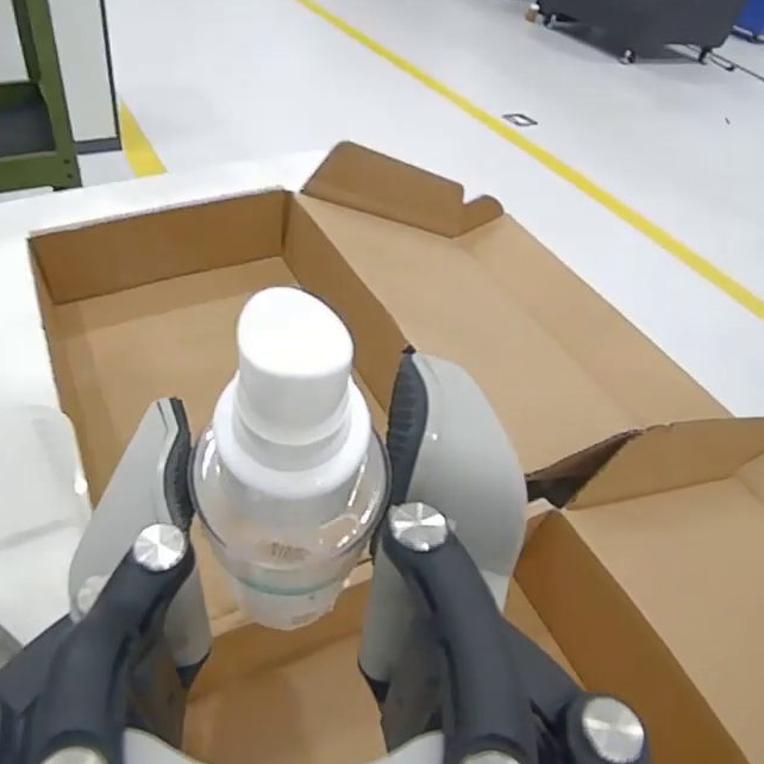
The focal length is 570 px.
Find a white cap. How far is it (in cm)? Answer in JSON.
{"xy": [294, 344], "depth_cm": 8.3}
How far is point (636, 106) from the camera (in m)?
2.650
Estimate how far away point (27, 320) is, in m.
0.457
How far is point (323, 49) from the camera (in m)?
2.737
